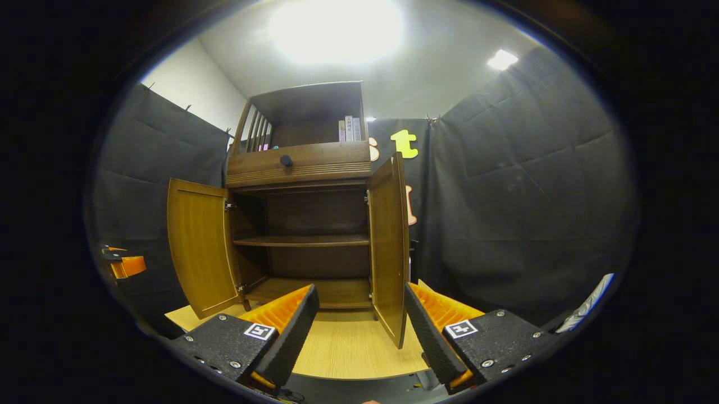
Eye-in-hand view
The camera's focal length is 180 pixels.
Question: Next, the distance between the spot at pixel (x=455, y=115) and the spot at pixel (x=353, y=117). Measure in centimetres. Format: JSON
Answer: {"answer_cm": 72.7}

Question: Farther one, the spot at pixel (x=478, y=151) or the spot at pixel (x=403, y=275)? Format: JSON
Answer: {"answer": "spot at pixel (x=478, y=151)"}

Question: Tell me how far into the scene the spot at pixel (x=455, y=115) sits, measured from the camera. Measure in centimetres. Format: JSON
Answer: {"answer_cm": 99.1}

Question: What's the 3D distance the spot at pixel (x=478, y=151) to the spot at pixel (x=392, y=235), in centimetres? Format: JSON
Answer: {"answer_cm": 84.9}

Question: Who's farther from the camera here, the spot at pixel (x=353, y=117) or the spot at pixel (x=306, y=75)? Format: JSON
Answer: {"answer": "spot at pixel (x=306, y=75)"}

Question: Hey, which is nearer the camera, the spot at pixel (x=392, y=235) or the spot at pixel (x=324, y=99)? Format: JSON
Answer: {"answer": "spot at pixel (x=392, y=235)"}

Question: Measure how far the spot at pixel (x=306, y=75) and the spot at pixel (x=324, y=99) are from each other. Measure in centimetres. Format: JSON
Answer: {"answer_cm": 163.2}

